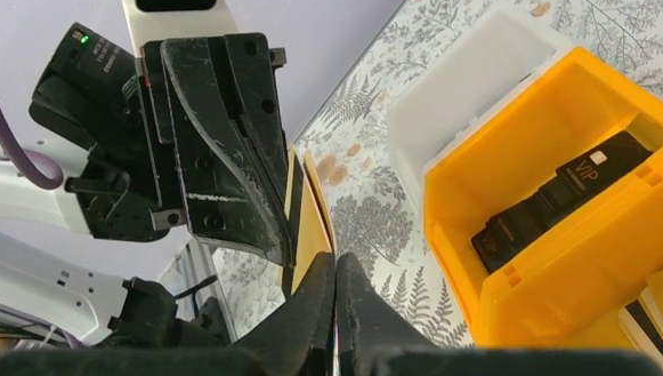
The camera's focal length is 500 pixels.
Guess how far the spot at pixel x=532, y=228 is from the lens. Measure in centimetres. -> 36.5 centimetres
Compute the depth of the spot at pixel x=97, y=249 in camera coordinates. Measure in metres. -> 0.834 metres
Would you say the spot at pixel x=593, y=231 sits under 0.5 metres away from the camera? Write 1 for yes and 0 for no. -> 1
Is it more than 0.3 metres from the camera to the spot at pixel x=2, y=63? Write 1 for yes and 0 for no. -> 1
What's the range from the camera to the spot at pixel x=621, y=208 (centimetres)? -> 25.3 centimetres
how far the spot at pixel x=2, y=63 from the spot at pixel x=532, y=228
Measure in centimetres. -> 70.7 centimetres
